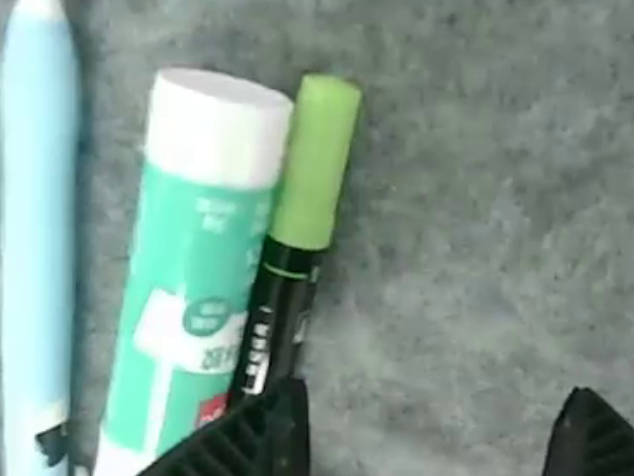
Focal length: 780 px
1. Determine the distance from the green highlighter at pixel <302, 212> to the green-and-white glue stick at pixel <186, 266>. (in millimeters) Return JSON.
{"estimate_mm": 19}
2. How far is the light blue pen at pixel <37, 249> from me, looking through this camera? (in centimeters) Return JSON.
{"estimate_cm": 12}
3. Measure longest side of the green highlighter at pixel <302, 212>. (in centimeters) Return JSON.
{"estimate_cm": 5}
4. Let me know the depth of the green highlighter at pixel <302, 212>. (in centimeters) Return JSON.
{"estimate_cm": 12}
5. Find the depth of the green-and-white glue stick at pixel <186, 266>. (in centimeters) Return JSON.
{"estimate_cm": 11}
